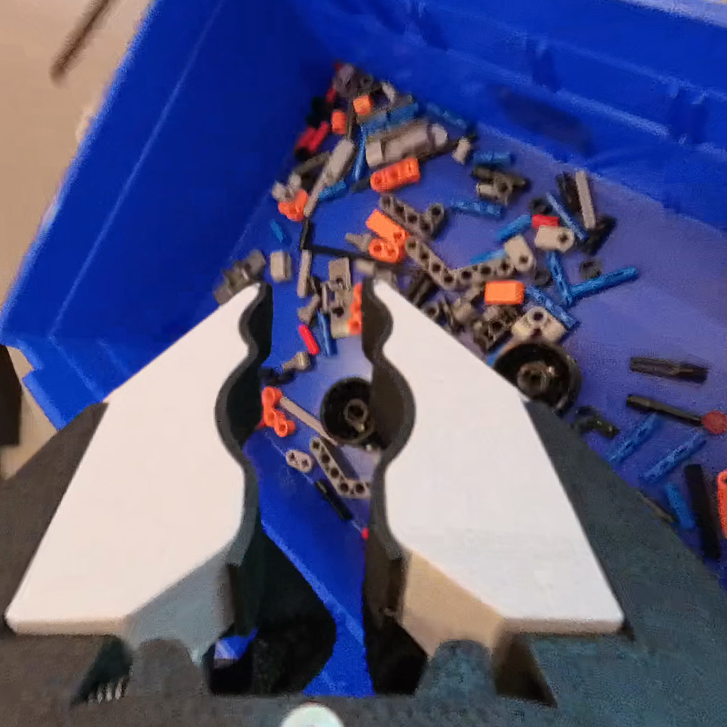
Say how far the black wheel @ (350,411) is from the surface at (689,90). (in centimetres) Somewhere around 16.4 cm.
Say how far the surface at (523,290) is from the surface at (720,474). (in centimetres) Somewhere around 9.3 cm.
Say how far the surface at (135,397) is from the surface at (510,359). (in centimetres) Somewhere around 16.8 cm.
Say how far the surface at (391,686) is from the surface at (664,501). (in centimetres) Somewhere around 11.5 cm.
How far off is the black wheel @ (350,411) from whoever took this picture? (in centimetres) Estimated at 25.6 cm.
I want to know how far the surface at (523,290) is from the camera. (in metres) Looks like 0.238 m.
